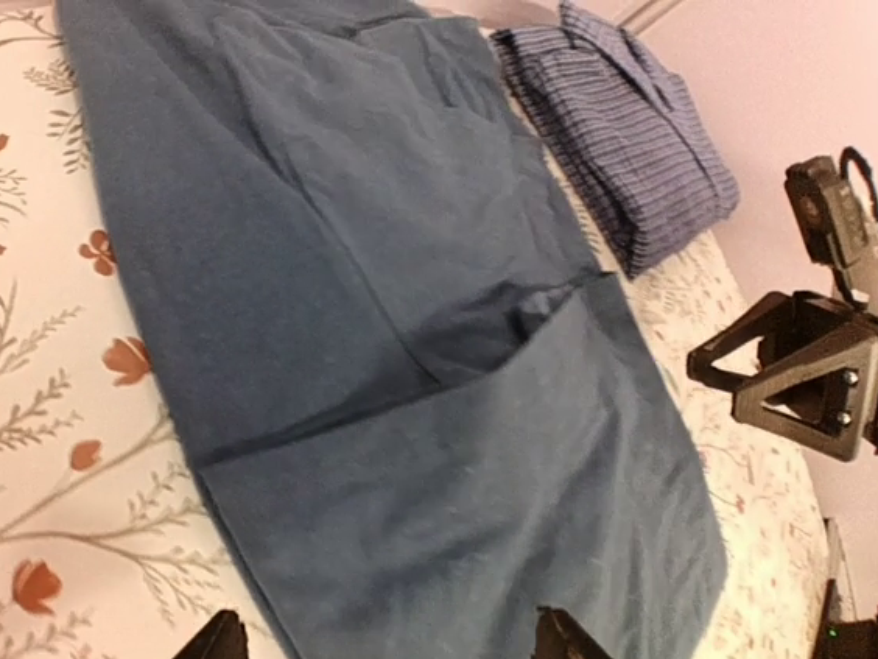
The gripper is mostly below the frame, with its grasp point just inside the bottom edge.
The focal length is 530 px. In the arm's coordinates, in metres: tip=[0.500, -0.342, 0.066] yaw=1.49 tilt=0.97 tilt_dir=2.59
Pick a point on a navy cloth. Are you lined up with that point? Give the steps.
Navy cloth: at (436, 443)
Spot straight below the gripper: (264, 608)
Gap right in the picture ~ 0.061 m
Gap up in the picture ~ 0.060 m
Picture right, in the arm's axes = (cos(yaw), sin(yaw)) = (cos(1.49), sin(1.49)) = (0.081, 0.997)
Picture up, in the arm's axes = (-sin(yaw), cos(yaw)) = (-0.997, 0.081)
Move = gap right * picture right + gap up * picture up = 0.061 * (0.081, 0.997) + 0.060 * (-0.997, 0.081) = (-0.055, 0.066) m
Goal = tip + move = (0.500, -0.342) + (-0.055, 0.066) = (0.445, -0.276) m
Length of the move = sqrt((-0.055)**2 + 0.066**2) = 0.086 m
Lined up (within 0.02 m)? 0.086 >= 0.02, so no
